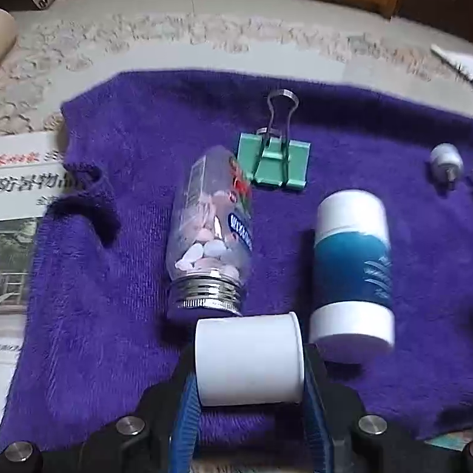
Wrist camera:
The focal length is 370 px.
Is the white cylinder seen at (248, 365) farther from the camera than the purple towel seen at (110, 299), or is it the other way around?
purple towel
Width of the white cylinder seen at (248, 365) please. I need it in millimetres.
31
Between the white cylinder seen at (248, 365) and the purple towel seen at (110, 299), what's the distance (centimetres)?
7.4
